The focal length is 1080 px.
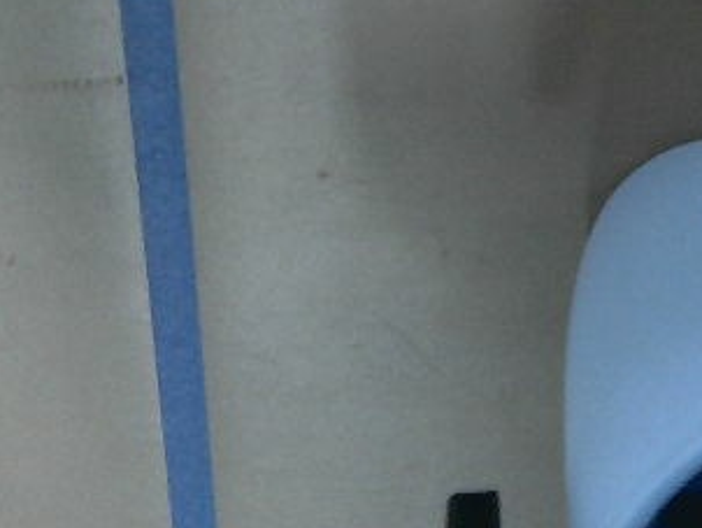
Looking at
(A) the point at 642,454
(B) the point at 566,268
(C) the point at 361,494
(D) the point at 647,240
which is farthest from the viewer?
(C) the point at 361,494

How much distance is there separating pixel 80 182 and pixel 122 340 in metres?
0.037

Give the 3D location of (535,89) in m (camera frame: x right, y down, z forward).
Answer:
(0.036, -0.034, 0.206)

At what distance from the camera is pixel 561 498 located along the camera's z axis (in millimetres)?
252

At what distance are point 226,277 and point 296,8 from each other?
2.38 inches

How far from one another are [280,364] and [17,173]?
0.218 feet

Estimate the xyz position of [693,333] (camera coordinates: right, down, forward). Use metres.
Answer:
(0.044, 0.009, 0.135)

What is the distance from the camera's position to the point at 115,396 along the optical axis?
9.77 inches

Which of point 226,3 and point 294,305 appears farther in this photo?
point 294,305

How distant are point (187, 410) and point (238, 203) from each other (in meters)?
0.052

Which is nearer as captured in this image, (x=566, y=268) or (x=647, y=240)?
(x=647, y=240)

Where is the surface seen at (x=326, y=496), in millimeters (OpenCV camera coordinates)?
(-5, 53, 257)

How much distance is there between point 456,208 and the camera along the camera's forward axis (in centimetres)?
22.0

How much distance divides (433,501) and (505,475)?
1.8 centimetres

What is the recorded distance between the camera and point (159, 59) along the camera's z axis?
21.1 cm

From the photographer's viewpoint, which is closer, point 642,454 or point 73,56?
point 642,454

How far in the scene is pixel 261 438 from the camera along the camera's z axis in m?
0.251

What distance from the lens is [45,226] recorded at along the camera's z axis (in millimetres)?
230

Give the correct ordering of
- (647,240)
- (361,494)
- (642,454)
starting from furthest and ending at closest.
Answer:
(361,494), (647,240), (642,454)

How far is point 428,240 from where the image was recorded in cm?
22.4

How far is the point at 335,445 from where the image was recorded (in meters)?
0.250

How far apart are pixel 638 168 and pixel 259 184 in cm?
7.7

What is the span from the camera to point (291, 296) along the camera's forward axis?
0.233 meters
